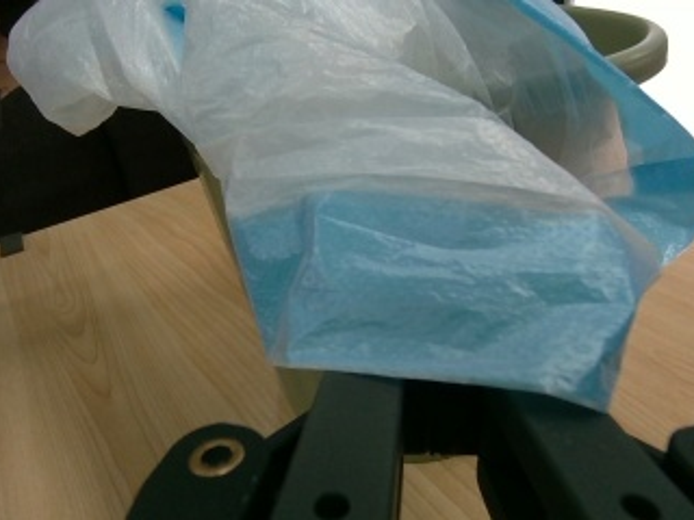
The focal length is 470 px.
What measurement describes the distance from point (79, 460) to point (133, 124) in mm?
1102

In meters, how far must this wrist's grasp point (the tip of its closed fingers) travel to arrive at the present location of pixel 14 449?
0.291

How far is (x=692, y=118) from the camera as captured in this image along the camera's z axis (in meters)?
1.459

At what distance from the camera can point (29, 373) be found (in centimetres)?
33.8

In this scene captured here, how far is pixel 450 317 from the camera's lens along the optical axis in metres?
0.070

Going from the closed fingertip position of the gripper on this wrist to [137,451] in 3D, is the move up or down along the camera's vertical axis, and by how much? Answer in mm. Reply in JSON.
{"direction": "down", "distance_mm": 102}

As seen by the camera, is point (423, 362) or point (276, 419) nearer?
point (423, 362)

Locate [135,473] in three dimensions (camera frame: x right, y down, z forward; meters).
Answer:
(-0.114, 0.116, 0.262)

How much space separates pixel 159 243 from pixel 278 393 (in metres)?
0.249

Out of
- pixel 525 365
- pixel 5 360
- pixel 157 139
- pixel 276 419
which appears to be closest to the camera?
pixel 525 365

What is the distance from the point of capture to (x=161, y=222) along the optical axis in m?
0.516

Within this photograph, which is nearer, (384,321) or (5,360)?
(384,321)

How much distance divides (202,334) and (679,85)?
1726mm

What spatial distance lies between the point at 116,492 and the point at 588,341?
268 mm

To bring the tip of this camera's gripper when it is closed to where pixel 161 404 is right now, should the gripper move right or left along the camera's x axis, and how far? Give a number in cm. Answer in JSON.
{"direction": "left", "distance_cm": 13.1}

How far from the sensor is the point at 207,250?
457mm

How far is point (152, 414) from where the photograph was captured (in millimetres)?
295

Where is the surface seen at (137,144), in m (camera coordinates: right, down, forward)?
(-0.529, -0.295, 1.227)

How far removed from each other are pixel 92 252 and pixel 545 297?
0.495 m

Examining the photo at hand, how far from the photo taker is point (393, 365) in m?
0.069

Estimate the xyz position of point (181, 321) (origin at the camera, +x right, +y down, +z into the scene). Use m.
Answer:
(-0.126, 0.047, 0.368)

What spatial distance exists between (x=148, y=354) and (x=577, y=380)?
0.333 metres

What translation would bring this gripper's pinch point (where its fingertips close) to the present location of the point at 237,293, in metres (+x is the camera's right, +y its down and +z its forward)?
(-0.105, 0.021, 0.282)

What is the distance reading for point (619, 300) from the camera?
0.067 meters

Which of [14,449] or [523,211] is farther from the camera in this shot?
[14,449]

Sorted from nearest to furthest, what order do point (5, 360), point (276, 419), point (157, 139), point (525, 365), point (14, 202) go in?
point (525, 365)
point (276, 419)
point (5, 360)
point (14, 202)
point (157, 139)

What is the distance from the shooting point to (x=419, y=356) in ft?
0.226
